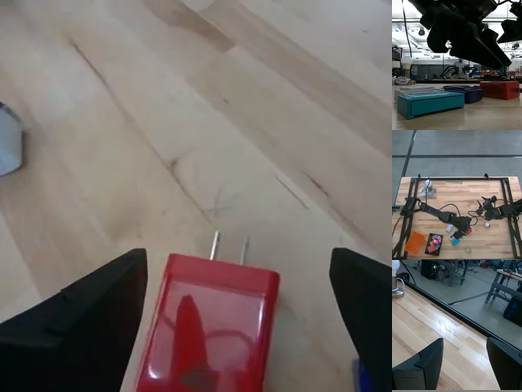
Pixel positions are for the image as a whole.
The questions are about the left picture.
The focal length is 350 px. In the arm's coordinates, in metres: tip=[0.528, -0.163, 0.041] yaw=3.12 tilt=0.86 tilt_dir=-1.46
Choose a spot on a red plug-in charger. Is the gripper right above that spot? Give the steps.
Red plug-in charger: pixel (206, 326)
Spot straight below the gripper: (247, 282)
Offset right in the picture ≈ -0.016 m
Offset up in the picture ≈ -0.014 m
Picture right, in the arm's axes = (cos(yaw), sin(yaw)) = (cos(3.12), sin(3.12)) = (-1.000, 0.022)
Picture up, in the arm's axes = (-sin(yaw), cos(yaw)) = (-0.022, -1.000)
Move = offset right × picture right + offset up × picture up = -0.016 × (-1.000, 0.022) + (-0.014) × (-0.022, -1.000) = (0.016, 0.014) m
Goal = tip + move = (0.528, -0.163) + (0.016, 0.014) = (0.544, -0.149) m
Length of the move = √(0.016² + 0.014²) = 0.021 m
Lined up (within 0.02 m)? 0.021 ≥ 0.02, so no
